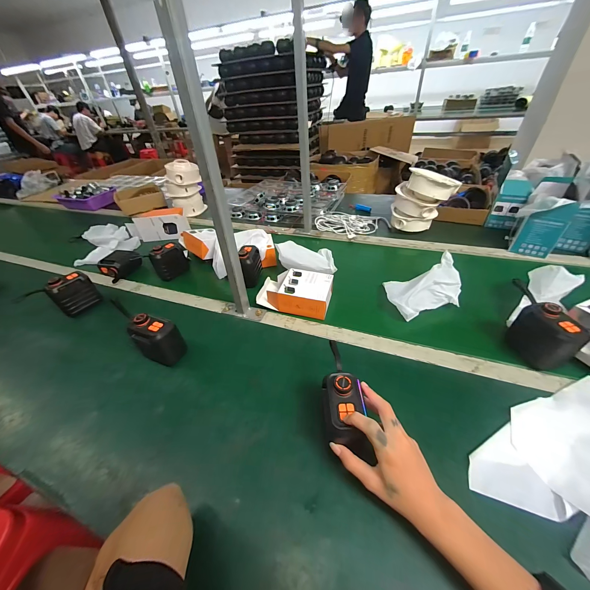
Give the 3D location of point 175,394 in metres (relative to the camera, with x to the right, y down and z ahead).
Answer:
(-0.221, 0.183, 0.460)

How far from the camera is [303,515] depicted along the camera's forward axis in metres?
0.317

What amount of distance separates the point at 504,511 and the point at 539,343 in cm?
28.2

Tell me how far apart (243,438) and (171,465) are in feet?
0.345

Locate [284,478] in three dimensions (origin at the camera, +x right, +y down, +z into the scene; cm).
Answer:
(-1.5, 25.5, 34.7)

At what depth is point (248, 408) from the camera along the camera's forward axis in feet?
1.402

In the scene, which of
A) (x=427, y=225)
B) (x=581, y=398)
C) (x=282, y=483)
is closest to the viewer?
(x=282, y=483)

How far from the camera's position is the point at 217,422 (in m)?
0.410

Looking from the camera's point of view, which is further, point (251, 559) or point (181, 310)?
point (181, 310)

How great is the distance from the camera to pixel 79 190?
1.355m

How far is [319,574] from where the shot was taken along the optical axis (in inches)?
11.01

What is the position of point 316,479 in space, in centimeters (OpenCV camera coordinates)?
(2.9, 25.1, 33.9)

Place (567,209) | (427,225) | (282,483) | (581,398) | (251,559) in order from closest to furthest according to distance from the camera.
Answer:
(251,559), (282,483), (581,398), (567,209), (427,225)

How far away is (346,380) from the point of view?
34.5 centimetres

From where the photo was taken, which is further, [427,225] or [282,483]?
[427,225]

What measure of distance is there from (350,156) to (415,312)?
2.196 meters

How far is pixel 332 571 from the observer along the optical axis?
11.03 inches

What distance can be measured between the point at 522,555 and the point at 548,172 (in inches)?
38.87

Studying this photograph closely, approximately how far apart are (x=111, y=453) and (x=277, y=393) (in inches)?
10.72

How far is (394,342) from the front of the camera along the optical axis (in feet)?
1.685

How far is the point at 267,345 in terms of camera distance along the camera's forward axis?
0.529m

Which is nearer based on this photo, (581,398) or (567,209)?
(581,398)

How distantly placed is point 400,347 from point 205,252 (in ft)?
2.040
